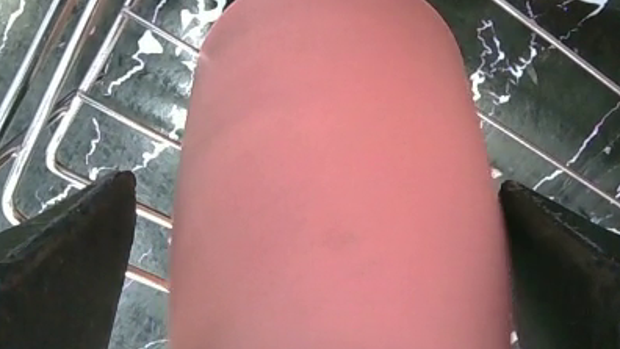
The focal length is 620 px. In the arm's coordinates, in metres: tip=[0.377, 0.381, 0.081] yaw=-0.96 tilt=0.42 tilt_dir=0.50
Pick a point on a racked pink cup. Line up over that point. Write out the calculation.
Racked pink cup: pixel (335, 262)
Spot straight below the gripper: (310, 189)
Error right in the picture ≈ 0.002 m
Error up in the picture ≈ 0.020 m, ignoring height (the point only appears below the landing spot because of the viewpoint)
Picture right, in the arm's axes = (cos(yaw), sin(yaw)) = (cos(-0.96), sin(-0.96)) = (0.574, -0.819)
Picture up, in the arm's axes = (-sin(yaw), cos(yaw)) = (0.819, 0.574)
Move = error right × picture right + error up × picture up = 0.002 × (0.574, -0.819) + 0.020 × (0.819, 0.574) = (0.018, 0.010) m
New position = tip + move = (0.377, 0.381) + (0.018, 0.010) = (0.395, 0.391) m
Distance to move = √(0.018² + 0.010²) = 0.021 m
Lined up before the move (within 0.02 m)? 0.021 ≥ 0.02, so no
